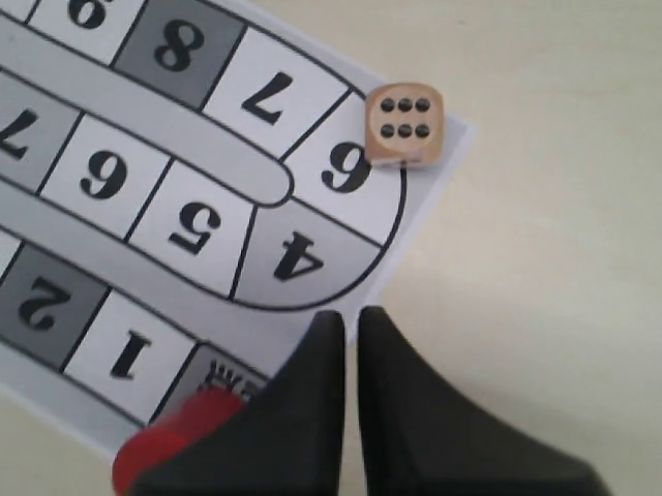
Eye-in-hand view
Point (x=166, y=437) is 5.3 centimeters above the table.
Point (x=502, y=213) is 0.0 centimeters above the table.
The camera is 22.1 centimeters above the table.
